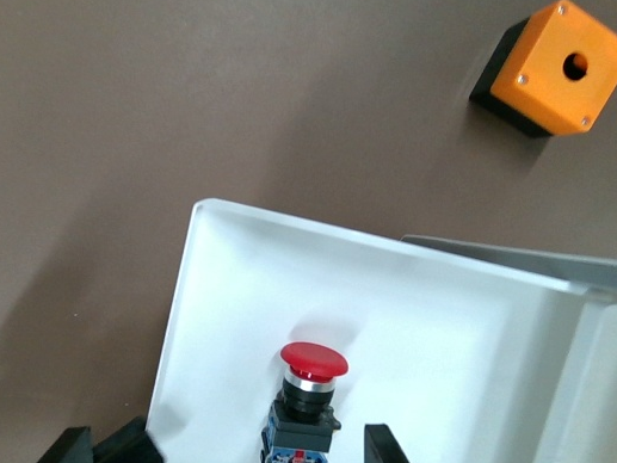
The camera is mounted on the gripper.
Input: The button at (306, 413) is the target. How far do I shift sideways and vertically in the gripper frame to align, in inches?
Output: It's 1.5 in right and 1.4 in down in the gripper's frame.
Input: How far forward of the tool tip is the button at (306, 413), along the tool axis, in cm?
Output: 9.2 cm forward.
